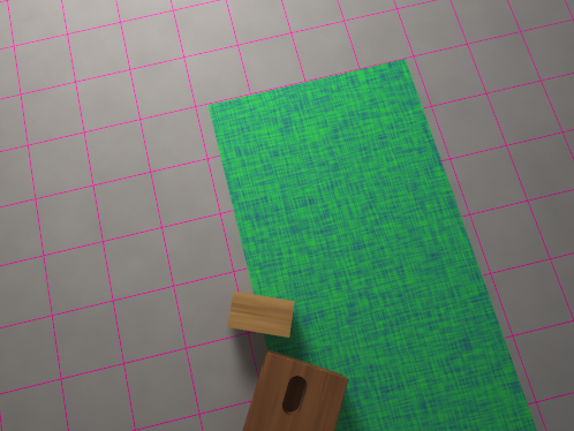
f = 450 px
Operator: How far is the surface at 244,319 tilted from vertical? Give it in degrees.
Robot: About 90 degrees
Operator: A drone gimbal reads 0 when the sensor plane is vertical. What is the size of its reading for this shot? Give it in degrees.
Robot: About 76 degrees
